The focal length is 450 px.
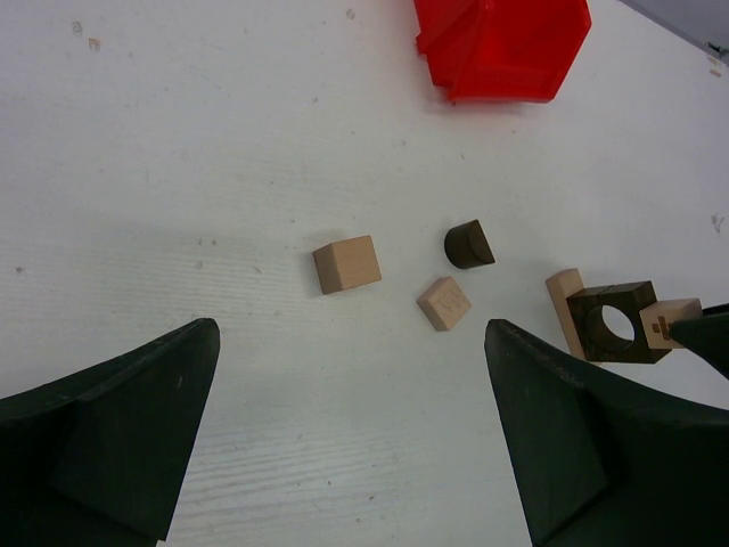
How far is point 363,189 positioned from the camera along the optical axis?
324 mm

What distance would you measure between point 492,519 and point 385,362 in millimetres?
155

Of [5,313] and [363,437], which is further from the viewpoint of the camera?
[363,437]

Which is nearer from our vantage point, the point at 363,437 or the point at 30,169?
the point at 30,169

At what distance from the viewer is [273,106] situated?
0.298m

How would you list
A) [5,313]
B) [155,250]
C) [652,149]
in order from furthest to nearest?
[652,149]
[155,250]
[5,313]

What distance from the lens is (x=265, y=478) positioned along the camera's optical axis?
262 millimetres

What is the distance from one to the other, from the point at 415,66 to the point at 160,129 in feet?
0.691

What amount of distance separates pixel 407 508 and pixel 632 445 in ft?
0.898

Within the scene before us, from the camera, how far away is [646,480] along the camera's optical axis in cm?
6.4

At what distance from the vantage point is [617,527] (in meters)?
0.075

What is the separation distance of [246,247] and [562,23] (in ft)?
1.055

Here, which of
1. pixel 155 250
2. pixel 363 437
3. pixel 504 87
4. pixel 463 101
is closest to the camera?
pixel 155 250

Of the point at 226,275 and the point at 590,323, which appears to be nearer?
the point at 226,275

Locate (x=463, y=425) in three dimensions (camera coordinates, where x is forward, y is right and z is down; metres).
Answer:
(0.341, 0.070, 0.114)

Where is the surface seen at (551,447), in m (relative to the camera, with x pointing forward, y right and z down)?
(0.097, 0.040, 0.037)

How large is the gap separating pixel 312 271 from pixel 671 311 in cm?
27.2

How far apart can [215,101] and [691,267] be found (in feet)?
1.891

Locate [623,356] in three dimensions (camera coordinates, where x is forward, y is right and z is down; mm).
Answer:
(374, 214, 67)

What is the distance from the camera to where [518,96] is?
377mm

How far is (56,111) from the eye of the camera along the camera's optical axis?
236 millimetres

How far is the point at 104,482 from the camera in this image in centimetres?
8.6

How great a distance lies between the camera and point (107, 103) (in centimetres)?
24.8
